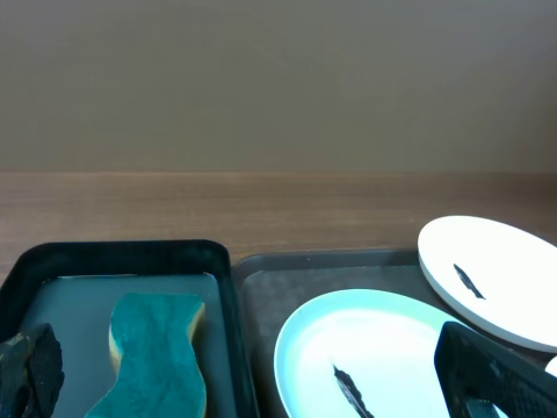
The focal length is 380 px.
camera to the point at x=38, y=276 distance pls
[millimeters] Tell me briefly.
The point at x=38, y=276 is at a depth of 328 mm.
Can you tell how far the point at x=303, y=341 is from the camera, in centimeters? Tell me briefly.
The distance between the lens and the point at x=303, y=341 is 31.5 cm.
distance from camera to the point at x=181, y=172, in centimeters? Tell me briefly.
The range from the camera to the point at x=181, y=172 is 59.2 cm.
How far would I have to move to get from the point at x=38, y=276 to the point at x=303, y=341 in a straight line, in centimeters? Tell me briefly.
From the point at x=38, y=276 to the point at x=303, y=341 it is 24.6 cm.
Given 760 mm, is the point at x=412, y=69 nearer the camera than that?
yep
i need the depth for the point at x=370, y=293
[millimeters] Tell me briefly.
The point at x=370, y=293 has a depth from the camera of 358 mm.
